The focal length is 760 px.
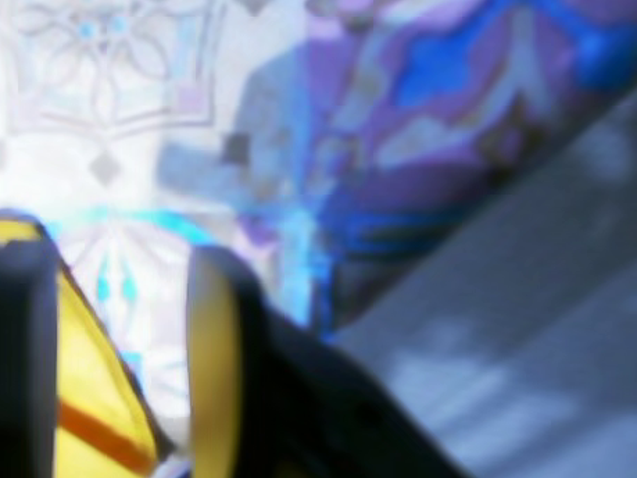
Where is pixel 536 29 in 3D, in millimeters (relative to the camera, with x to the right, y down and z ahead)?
(41, -41, 178)

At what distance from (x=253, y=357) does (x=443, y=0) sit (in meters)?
0.115

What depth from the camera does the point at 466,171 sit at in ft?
0.597

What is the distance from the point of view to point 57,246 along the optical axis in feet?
0.648

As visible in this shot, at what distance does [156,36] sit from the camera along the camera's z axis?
0.627 feet

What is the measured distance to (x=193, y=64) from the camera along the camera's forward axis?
190 mm

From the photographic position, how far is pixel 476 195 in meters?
0.183

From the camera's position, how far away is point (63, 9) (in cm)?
19.4

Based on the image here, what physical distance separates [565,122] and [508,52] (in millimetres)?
19

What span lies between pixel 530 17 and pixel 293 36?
4.8 centimetres

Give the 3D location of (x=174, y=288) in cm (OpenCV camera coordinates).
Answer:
(-3.7, 1.2, 19.4)

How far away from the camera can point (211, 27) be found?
189 mm

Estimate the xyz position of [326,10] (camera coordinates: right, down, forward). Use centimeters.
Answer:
(0.0, -5.0, 18.5)

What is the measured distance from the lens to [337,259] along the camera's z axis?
18.8cm

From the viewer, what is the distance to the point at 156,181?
0.193 m
